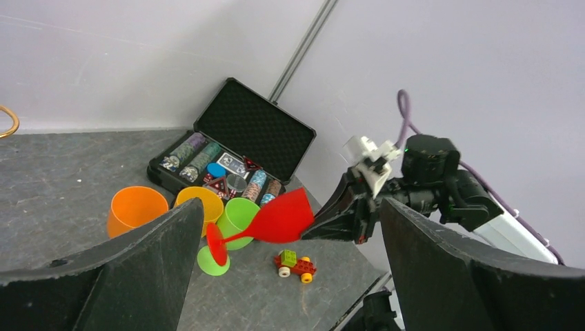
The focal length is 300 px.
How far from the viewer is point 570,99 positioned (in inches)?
25.48

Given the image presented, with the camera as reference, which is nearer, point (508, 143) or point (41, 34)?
point (41, 34)

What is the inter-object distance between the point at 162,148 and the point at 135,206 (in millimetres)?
345

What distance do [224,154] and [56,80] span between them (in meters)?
0.407

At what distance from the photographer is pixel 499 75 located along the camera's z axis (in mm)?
718

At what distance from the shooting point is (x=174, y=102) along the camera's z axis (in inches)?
34.27

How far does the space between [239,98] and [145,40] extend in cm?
30.2

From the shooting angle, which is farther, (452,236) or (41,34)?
(41,34)

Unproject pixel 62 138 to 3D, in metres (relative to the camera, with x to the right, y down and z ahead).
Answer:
(-0.533, -0.064, 0.671)

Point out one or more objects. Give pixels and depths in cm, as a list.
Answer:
- table [234,296]: 61.9 cm

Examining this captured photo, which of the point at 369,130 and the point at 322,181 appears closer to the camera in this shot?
the point at 369,130

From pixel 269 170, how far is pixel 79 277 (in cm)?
85.2

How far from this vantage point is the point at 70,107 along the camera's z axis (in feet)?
2.255

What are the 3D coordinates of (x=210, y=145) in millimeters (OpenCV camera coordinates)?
(-244, -60, 834)

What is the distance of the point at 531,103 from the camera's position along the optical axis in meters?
0.688

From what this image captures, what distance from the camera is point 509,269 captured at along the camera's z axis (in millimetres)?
63

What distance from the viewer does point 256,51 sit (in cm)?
93.1

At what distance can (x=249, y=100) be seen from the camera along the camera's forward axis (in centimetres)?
92.7
